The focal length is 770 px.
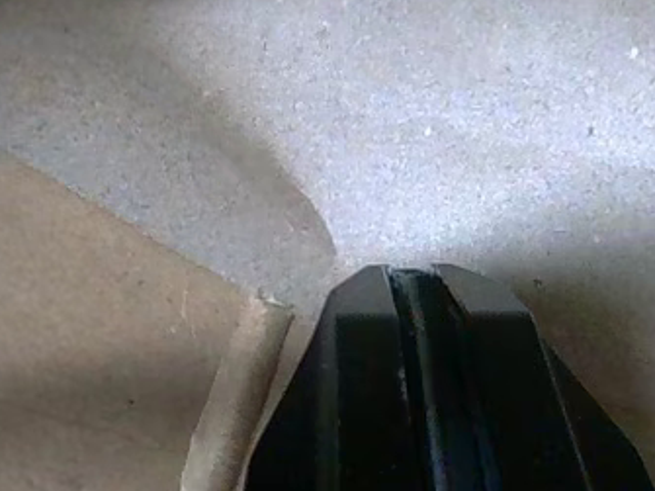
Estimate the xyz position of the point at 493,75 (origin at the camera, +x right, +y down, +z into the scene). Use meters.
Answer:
(0.024, -0.025, 0.113)

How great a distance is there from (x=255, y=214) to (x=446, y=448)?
0.048m

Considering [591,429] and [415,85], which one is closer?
[591,429]

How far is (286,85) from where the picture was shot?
112 mm

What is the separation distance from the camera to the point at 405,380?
0.069 metres

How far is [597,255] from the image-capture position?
10.2 centimetres

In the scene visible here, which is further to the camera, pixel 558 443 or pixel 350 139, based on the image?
pixel 350 139

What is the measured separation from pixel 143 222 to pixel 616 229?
6.3cm

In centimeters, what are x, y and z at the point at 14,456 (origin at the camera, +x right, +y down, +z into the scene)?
(-3.3, 2.2, 8.3)

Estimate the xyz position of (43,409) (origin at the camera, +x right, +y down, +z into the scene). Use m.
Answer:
(-0.031, 0.018, 0.086)

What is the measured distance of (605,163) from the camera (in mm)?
107

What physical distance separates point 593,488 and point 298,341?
43 mm

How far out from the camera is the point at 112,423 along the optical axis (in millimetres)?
87

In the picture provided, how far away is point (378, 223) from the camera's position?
10.5 centimetres

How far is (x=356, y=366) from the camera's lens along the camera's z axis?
7.0 centimetres

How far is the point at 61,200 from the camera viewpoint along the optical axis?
0.097 m

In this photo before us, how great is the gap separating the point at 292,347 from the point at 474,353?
3.0 centimetres

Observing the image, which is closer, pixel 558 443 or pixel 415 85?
pixel 558 443

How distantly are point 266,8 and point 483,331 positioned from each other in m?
0.066

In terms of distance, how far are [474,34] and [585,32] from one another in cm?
1.7

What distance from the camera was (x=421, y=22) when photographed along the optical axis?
115 millimetres
